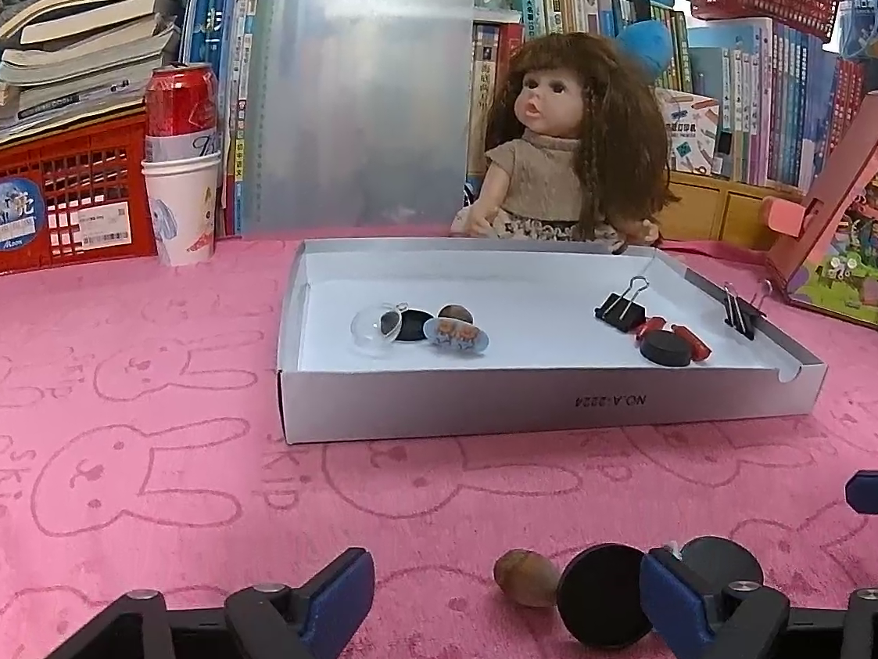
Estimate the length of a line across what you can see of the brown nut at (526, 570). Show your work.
True size ≈ 1.8 cm
Endpoints: (521, 605), (530, 550)
Apparent size = √((530 - 521)² + (605 - 550)²) = 56 px
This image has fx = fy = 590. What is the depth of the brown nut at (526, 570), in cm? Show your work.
Depth = focal length × true size / apparent size = 590 × 1.8 / 56 = 19.0 cm
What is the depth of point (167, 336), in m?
0.331
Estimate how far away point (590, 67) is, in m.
0.443
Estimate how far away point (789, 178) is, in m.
0.700
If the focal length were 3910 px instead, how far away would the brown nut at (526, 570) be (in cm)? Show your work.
Depth = focal length × true size / apparent size = 3910 × 1.8 / 56 = 125.7 cm
